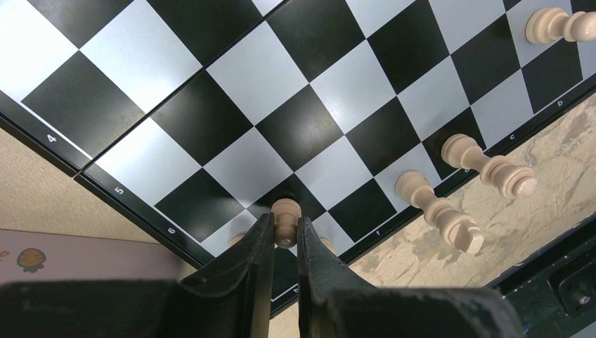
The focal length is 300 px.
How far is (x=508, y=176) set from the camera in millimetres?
130

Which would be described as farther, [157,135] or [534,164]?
[534,164]

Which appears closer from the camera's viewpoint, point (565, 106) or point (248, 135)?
point (248, 135)

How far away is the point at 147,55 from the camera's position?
0.119 metres

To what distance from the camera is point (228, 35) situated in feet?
0.400

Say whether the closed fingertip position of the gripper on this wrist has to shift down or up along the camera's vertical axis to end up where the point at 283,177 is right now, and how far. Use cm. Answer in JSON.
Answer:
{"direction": "up", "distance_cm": 2.1}

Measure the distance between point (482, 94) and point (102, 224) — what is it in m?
0.215

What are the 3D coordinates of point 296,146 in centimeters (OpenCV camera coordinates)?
(-0.2, -1.2, 14.9)

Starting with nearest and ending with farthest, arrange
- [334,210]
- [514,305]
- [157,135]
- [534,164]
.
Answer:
[157,135], [334,210], [534,164], [514,305]

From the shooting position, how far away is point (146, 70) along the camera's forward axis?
121 millimetres

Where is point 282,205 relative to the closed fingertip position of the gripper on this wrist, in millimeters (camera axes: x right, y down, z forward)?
(-3, -7, 7)

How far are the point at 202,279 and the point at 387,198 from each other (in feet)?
0.419

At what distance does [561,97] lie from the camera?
17.2cm

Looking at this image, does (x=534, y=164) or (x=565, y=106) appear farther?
(x=534, y=164)

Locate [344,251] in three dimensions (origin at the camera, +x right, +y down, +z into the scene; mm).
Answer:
(26, 50, 186)

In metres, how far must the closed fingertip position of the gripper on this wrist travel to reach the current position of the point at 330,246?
0.044

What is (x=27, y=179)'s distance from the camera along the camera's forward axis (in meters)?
0.145

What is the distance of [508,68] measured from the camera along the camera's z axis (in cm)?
15.6

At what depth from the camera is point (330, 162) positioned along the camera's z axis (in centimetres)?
15.7

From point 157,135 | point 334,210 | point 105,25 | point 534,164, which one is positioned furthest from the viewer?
point 534,164

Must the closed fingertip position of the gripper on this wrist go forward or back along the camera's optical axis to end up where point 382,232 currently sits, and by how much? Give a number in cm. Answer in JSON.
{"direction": "forward", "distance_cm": 3.9}

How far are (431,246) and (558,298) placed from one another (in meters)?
0.166

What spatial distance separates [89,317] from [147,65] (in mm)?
114

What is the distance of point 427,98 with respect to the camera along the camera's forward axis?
15.3 centimetres

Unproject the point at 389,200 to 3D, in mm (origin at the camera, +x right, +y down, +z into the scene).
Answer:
(51, 17, 177)

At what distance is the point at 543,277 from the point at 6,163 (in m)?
0.393

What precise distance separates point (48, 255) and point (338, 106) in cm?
15.9
